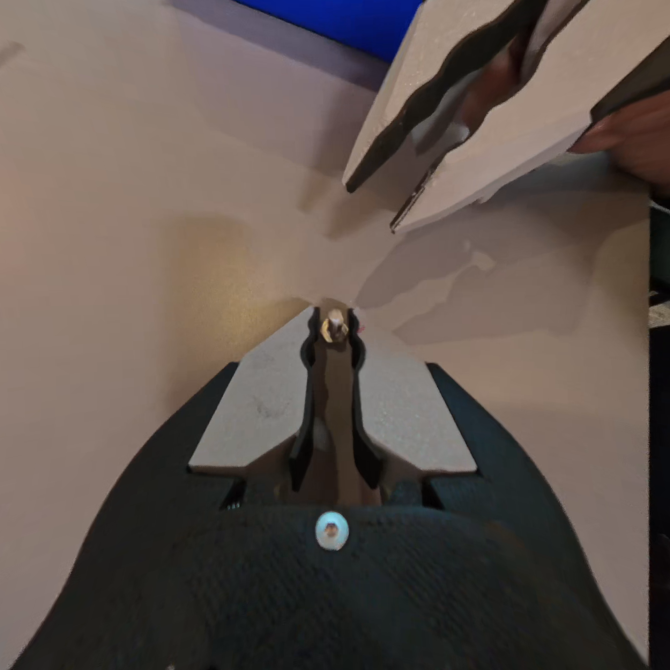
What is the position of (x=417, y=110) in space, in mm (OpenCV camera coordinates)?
(31, -83, 104)

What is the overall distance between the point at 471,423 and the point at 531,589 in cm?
3.5

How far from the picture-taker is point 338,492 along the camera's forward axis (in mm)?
137

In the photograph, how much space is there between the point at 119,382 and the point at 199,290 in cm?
6.1

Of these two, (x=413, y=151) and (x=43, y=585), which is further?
(x=413, y=151)

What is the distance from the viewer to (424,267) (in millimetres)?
179

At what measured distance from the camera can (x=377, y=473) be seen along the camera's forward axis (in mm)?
72

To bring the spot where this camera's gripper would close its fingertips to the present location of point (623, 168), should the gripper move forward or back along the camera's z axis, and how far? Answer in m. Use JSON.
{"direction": "forward", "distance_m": 0.073}

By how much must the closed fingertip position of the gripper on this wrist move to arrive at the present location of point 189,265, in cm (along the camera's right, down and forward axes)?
(-8.3, -2.5, 0.9)

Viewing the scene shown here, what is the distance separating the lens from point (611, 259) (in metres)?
0.197

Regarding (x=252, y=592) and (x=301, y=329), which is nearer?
(x=252, y=592)

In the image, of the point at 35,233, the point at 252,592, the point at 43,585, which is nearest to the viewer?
the point at 252,592

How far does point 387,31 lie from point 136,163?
0.682 feet

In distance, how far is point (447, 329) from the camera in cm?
16.8

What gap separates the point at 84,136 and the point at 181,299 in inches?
5.17

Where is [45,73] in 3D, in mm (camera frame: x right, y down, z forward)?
(-194, -175, 188)

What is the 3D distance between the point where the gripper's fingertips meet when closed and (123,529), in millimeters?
119

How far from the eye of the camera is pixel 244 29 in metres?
0.223

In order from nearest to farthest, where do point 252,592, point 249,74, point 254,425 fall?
point 252,592, point 254,425, point 249,74

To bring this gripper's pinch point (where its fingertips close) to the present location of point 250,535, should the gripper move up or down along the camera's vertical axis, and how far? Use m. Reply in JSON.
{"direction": "down", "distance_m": 0.050}

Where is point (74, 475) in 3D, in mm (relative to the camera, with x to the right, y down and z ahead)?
(-117, 63, 126)

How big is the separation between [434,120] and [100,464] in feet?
0.737

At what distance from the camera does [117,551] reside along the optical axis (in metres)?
0.050

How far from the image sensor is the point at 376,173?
0.196 meters

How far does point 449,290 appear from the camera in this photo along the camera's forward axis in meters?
0.176

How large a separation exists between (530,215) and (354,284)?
14.3 centimetres

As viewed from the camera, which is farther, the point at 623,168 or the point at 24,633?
the point at 623,168
